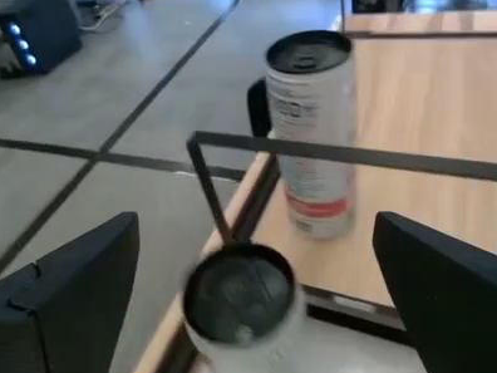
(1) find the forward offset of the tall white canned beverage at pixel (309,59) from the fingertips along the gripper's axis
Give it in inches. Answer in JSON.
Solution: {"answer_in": 6.1}
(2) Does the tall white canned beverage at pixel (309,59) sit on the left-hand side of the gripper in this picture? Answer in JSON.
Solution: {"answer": false}
